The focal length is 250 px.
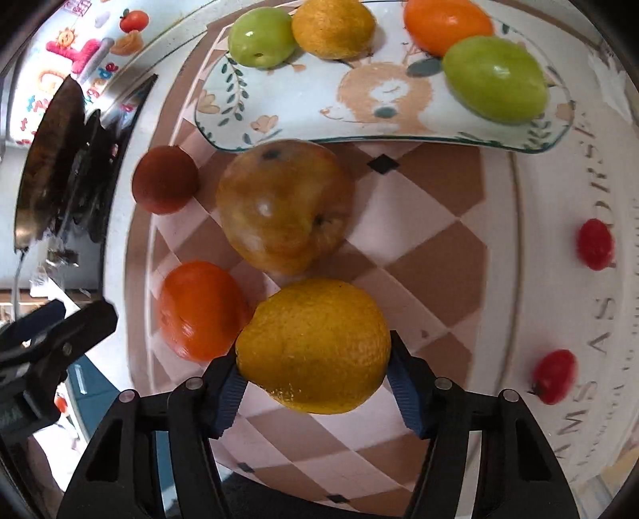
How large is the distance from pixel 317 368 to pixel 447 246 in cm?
9.2

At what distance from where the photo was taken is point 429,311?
0.121 m

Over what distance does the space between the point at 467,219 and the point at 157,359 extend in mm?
274

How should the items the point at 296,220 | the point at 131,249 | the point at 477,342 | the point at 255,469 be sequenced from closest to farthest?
the point at 296,220, the point at 477,342, the point at 255,469, the point at 131,249

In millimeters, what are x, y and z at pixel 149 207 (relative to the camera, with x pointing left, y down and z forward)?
(124, -48, 147)

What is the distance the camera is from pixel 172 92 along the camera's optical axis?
0.211 metres

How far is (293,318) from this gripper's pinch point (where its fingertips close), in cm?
5.1

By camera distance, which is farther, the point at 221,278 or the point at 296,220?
the point at 221,278

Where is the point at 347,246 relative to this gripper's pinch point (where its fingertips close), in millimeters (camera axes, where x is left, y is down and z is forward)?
(-15, -50, 7)

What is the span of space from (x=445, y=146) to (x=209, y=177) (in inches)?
6.73

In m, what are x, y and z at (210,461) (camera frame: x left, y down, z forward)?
(0.028, 0.049, 0.045)

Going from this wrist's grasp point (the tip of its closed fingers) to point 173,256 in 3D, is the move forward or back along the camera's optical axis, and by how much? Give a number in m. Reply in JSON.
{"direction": "forward", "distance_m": 0.055}

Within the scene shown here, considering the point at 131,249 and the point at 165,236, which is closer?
the point at 165,236

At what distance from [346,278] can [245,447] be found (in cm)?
15.9

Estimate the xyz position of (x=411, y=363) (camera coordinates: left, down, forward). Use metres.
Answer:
(-0.035, 0.035, 0.085)

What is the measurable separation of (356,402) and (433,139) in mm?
119

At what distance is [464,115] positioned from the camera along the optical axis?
104 millimetres

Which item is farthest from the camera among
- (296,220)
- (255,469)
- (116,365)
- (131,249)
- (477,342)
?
(116,365)

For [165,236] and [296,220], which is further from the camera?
[165,236]

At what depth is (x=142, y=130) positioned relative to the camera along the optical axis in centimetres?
22.8

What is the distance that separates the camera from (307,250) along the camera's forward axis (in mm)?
98

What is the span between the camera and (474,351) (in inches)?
4.37

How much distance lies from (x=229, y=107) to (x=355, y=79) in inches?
3.91

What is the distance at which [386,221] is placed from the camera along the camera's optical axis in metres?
0.130

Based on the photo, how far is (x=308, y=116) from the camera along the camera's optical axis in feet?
0.451

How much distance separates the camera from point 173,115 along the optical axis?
203 millimetres

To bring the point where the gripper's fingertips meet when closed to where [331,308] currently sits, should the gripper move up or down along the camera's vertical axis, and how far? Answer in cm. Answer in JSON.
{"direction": "up", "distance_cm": 2.4}
